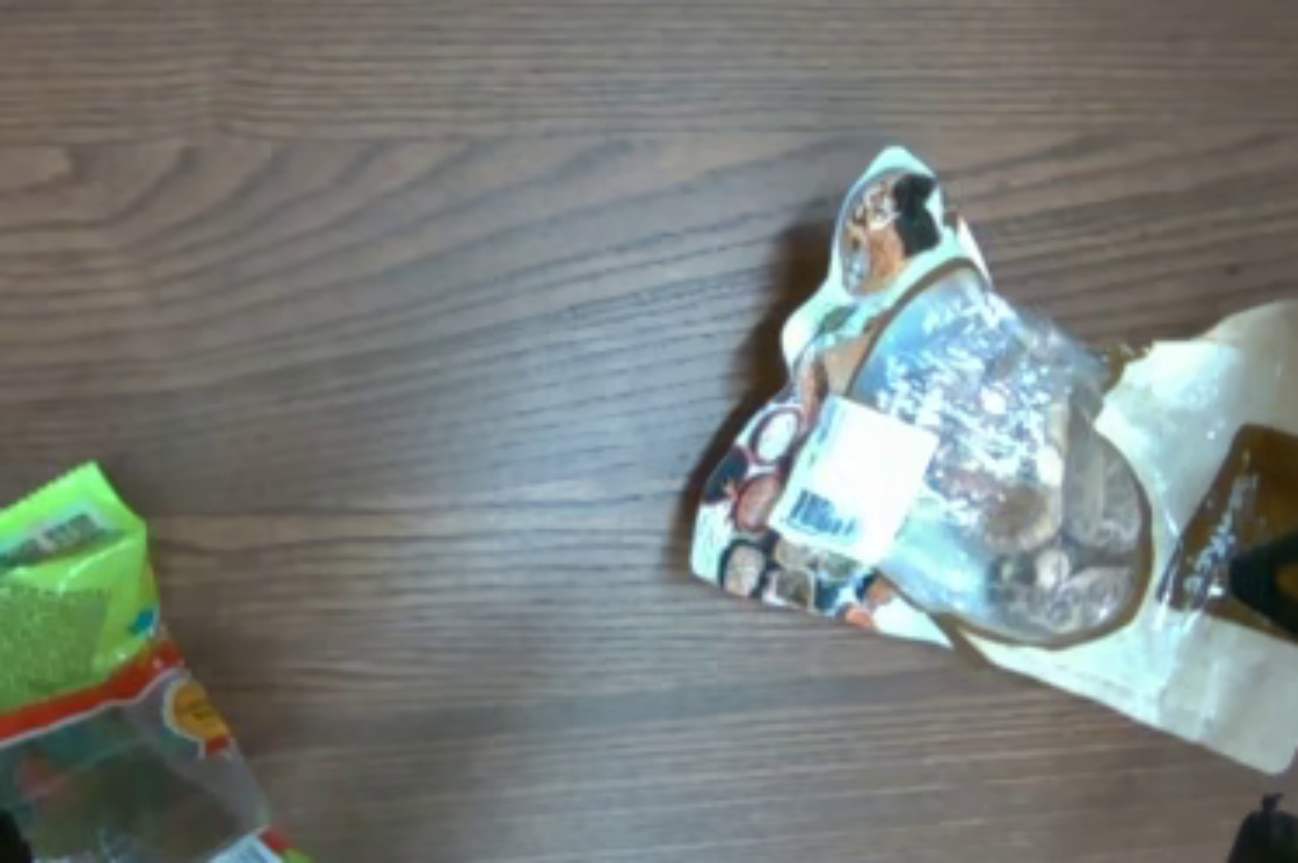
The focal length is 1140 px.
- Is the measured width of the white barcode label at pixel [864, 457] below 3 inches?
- Yes.
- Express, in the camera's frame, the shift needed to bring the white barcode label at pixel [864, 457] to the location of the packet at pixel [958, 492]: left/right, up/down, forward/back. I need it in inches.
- Right by 1.2 inches; down by 0.4 inches; forward by 0.1 inches.
